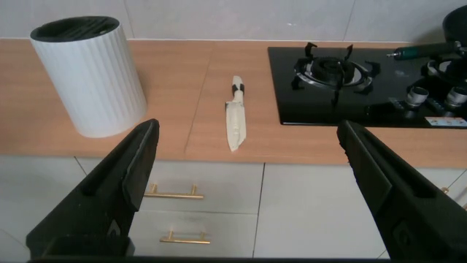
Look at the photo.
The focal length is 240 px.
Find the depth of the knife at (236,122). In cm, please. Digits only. 51.8
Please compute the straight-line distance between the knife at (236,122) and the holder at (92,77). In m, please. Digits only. 0.284
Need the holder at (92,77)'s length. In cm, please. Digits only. 23.4
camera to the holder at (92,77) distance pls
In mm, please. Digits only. 406
